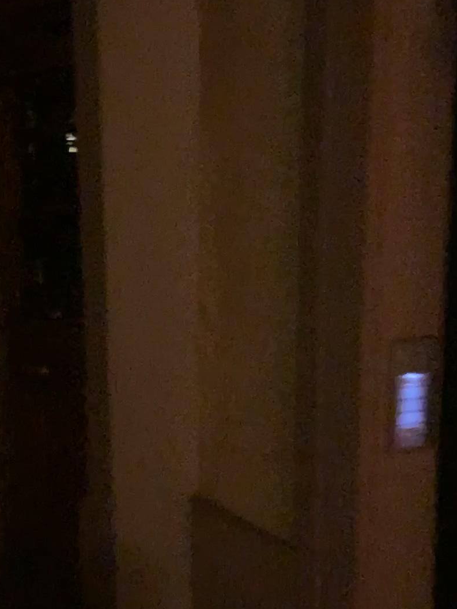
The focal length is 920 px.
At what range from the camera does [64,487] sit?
301 centimetres

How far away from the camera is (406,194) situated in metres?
1.56

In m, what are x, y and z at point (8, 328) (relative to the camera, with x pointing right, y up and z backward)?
(-0.77, -0.08, -3.22)

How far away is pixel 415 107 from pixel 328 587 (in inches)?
33.9

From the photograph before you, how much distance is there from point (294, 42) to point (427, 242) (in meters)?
0.43

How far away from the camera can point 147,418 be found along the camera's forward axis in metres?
2.16

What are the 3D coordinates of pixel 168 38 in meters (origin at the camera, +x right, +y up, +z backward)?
(-0.13, 0.56, -1.93)

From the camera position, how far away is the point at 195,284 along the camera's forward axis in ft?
6.42

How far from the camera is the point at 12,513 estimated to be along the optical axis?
333 centimetres

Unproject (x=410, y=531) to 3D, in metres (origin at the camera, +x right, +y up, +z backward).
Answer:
(0.33, -0.41, -1.69)

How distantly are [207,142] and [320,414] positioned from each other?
1.97 feet

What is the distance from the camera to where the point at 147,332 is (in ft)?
6.95

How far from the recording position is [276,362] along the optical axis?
1.77 m

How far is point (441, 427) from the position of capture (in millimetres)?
1666

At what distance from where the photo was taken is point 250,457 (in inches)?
73.4
